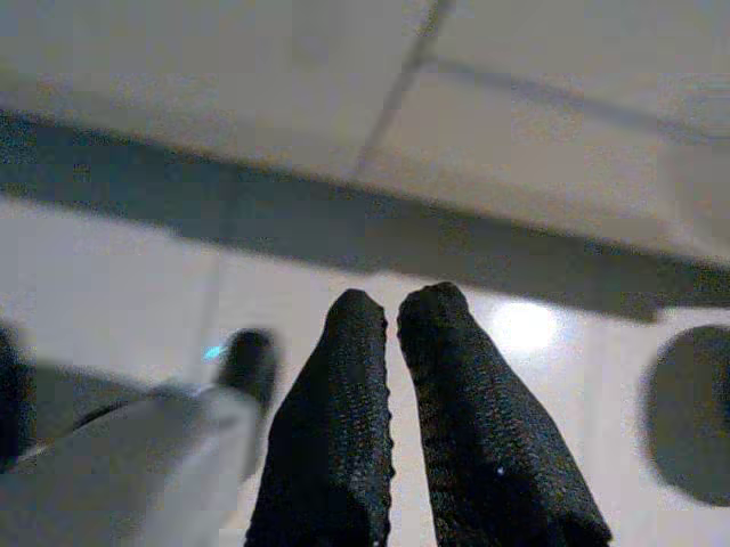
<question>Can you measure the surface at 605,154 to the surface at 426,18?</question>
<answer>About 225 millimeters</answer>
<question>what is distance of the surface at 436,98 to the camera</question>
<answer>About 377 millimeters</answer>
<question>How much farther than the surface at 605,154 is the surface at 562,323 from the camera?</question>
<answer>About 269 millimeters</answer>
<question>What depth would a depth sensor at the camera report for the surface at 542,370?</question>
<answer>About 670 millimeters</answer>
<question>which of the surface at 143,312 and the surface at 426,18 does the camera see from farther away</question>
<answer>The surface at 143,312</answer>
